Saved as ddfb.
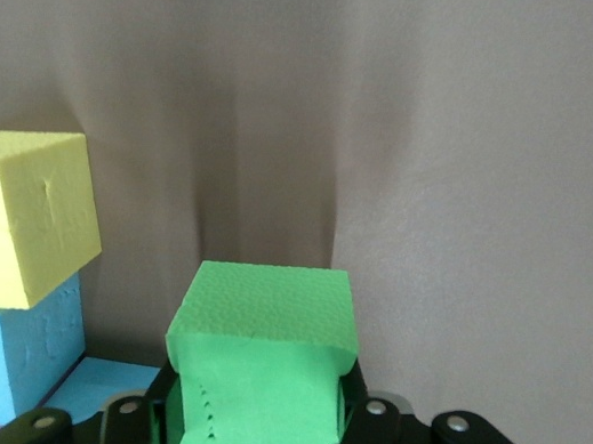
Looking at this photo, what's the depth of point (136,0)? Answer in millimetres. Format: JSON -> {"estimate_mm": 187}
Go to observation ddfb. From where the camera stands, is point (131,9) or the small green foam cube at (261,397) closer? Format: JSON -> {"estimate": "small green foam cube at (261,397)"}
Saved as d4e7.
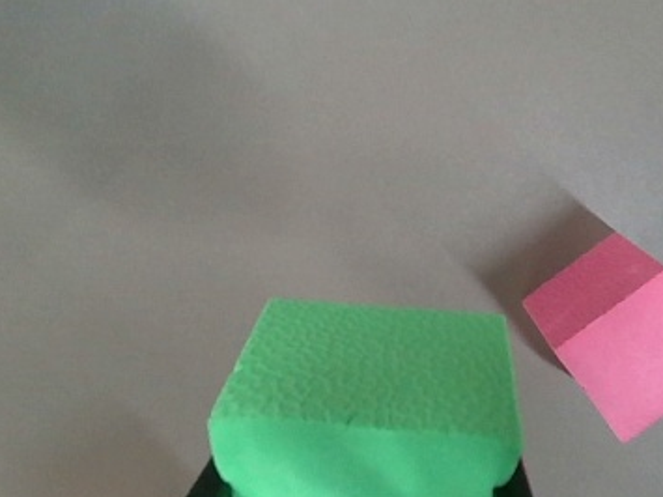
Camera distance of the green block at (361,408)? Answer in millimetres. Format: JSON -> {"estimate_mm": 137}
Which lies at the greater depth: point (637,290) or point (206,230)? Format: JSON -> {"estimate": "point (206,230)"}
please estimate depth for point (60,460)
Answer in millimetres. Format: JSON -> {"estimate_mm": 384}
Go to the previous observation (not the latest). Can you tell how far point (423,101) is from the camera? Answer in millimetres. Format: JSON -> {"estimate_mm": 190}
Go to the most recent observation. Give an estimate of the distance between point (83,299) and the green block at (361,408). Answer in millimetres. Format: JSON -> {"estimate_mm": 253}
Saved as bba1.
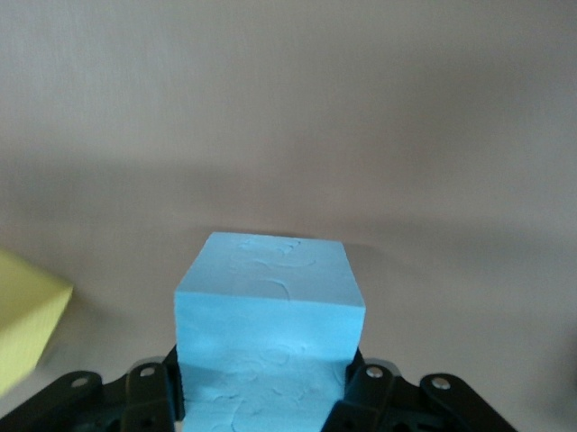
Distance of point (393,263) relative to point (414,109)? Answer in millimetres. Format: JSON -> {"estimate_mm": 83}
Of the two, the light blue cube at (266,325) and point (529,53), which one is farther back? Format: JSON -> {"estimate": "point (529,53)"}
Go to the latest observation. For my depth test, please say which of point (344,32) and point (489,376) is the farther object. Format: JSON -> {"estimate": "point (489,376)"}
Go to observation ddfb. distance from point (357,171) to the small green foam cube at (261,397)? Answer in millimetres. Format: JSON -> {"estimate_mm": 109}
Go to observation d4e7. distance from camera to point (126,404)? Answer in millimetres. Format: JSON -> {"estimate_mm": 374}
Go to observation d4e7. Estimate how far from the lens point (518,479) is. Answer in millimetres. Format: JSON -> {"estimate_mm": 136}
